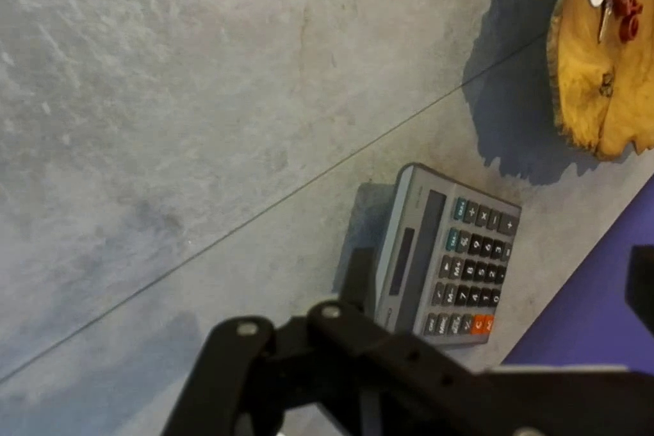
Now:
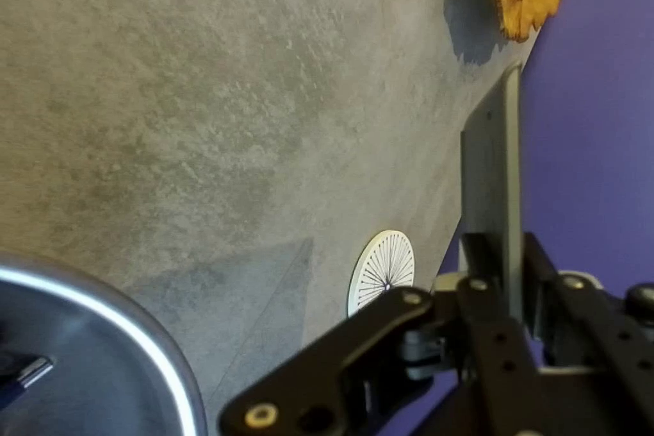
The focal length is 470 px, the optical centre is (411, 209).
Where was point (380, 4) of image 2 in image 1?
[295, 22]
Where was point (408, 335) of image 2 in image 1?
on the gripper
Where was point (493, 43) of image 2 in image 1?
[566, 162]
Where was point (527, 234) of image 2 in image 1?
on the gripper
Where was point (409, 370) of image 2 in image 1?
on the gripper
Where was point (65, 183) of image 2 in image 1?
out of view
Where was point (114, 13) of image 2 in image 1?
out of view
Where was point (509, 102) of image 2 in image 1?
moved
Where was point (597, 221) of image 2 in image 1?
out of view
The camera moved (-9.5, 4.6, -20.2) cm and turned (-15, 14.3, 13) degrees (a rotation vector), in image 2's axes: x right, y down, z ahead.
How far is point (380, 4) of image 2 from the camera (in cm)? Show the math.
Match in image 1: (295, 22)
Lens distortion: small
With the camera's turn undone = (295, 22) rotated by (15, -14.3, -13) degrees = (58, -119)
Parallax in x = 58 - 380 = -322 px
Pixels from centre = 58 - 411 = -353 px
Depth = (focal length * move right - pixels from centre * move ahead) / parallax = (470 * (-9.5) - (-353) * (-20.2)) / (-322) = (-4465 - 7130.6) / (-322) = -11595.6 / (-322) = 36.0 cm
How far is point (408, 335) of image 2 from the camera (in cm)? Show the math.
Match in image 1: it moves with the camera, so can't triangulate
Estimated depth: about 11.3 cm
